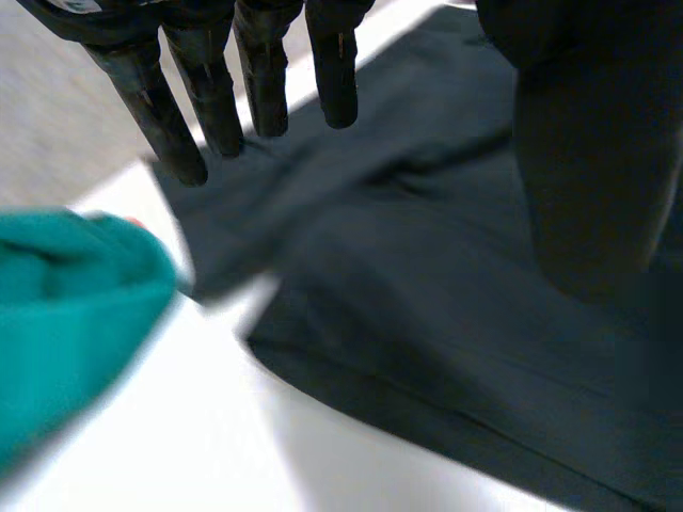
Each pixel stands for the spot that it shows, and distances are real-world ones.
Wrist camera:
Point <204, 348> and point <369, 470> sit about seven inches from each other.
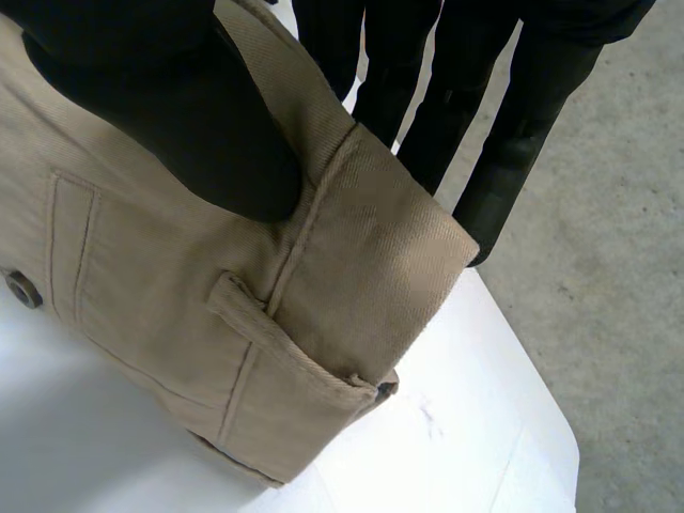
Point <55, 416> and point <624, 267> sit about twenty-eight inches from each other.
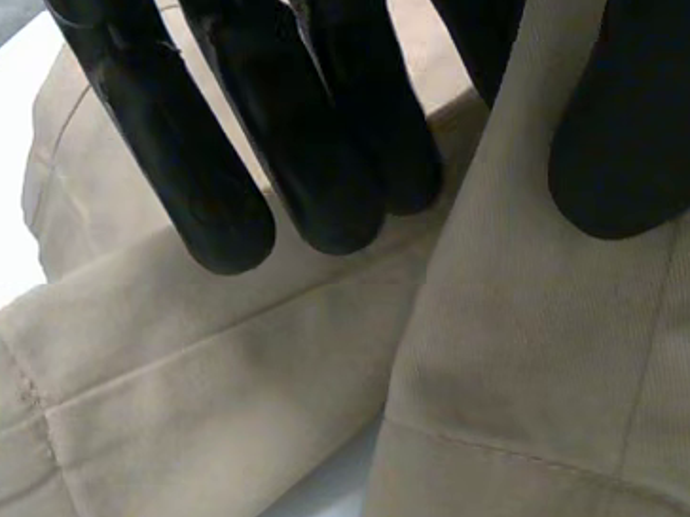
Point <336, 374> and point <122, 504> sit about two inches from each other.
